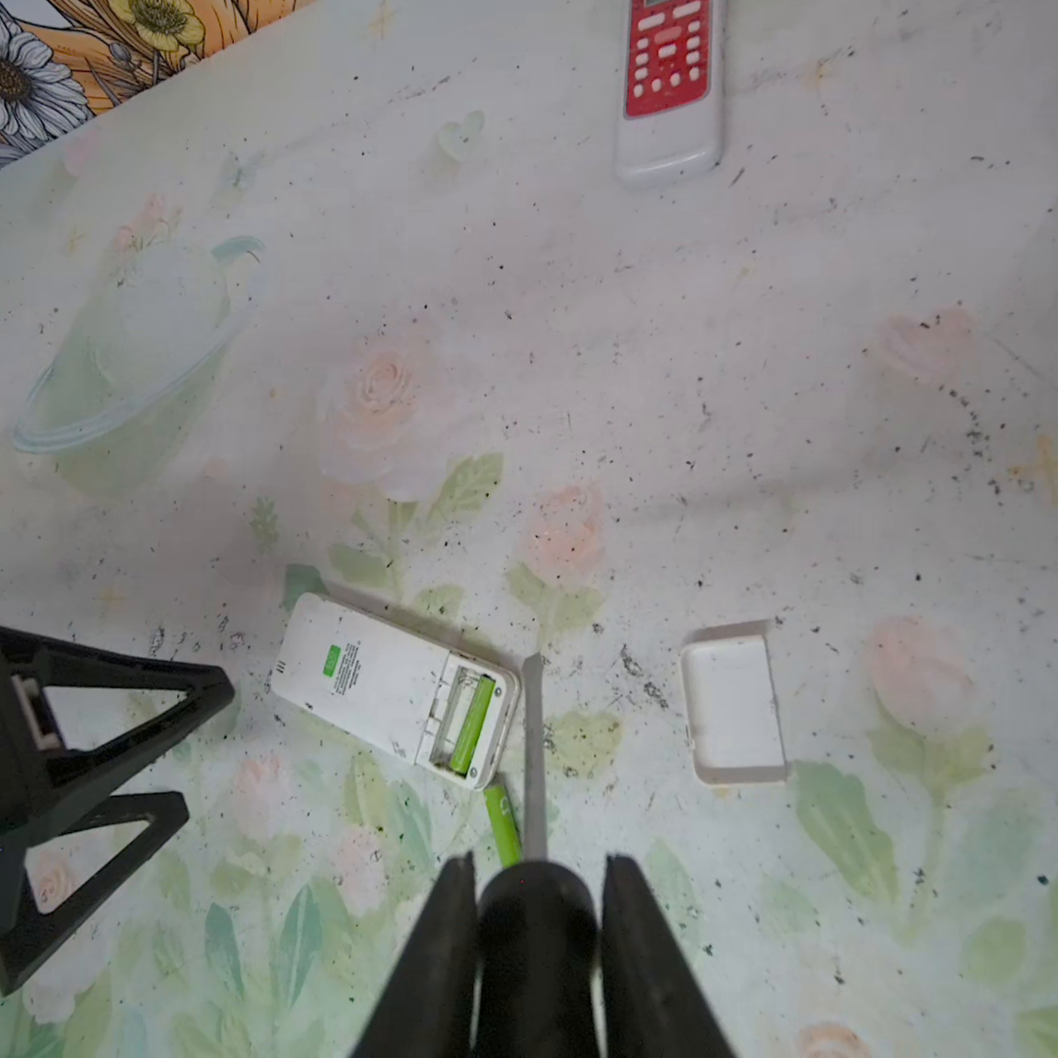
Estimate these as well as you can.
> Sweeping upward from the bottom border of the picture, would the red-faced remote seen at (668, 57) be reached after the black-handled screwdriver seen at (533, 746)?
yes
> To drop the detached white battery cover seen at (732, 699) out of the shot soonest, which way should the camera pan, right or left?
left
